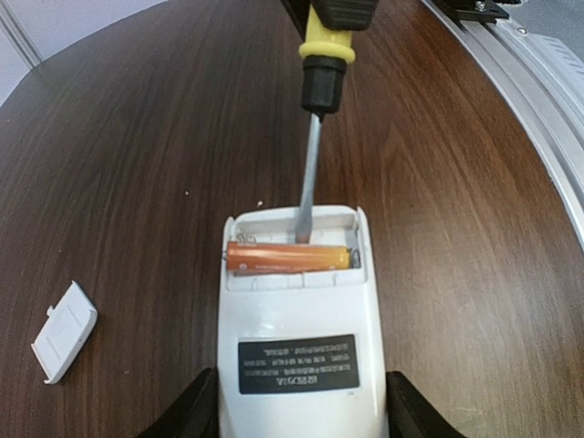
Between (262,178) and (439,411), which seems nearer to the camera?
(439,411)

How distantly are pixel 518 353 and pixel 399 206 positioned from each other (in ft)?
0.265

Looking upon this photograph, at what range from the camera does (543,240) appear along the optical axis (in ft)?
0.362

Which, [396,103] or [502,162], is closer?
[502,162]

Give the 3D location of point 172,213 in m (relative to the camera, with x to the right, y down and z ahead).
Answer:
(-0.065, -0.007, 0.147)

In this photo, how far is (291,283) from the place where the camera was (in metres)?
0.101

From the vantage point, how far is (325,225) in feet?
0.389

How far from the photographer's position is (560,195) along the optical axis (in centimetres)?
11.9

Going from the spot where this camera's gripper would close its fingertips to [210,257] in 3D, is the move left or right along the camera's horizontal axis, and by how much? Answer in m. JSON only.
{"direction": "left", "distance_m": 0.041}

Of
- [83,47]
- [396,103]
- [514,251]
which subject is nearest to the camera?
[514,251]

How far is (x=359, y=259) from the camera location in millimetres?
107

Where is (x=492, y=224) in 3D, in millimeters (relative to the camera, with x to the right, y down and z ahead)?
(86, -1, 119)

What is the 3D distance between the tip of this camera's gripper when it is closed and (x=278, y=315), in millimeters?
26

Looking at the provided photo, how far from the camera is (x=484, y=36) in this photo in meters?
0.197

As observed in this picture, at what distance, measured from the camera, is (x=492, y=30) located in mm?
202

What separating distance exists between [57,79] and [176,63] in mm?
260

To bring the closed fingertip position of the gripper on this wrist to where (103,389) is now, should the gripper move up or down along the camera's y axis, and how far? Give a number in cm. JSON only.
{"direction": "down", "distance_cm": 2.0}

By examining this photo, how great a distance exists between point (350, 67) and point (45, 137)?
0.295 metres

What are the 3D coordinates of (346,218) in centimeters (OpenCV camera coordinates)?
(1.8, -0.3, 11.7)

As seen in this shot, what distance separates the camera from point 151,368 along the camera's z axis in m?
0.110

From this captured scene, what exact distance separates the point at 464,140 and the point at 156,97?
21.8 centimetres

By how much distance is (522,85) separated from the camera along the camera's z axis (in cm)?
16.1

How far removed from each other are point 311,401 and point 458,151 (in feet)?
0.438

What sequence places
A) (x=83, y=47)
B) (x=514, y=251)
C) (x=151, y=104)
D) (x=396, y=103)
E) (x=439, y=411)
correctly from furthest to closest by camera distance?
(x=83, y=47) > (x=151, y=104) > (x=396, y=103) > (x=514, y=251) > (x=439, y=411)

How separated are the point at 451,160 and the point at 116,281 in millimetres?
178

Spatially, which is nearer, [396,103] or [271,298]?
[271,298]

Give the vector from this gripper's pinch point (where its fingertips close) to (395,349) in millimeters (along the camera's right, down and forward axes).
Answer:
(34, -9, 9)
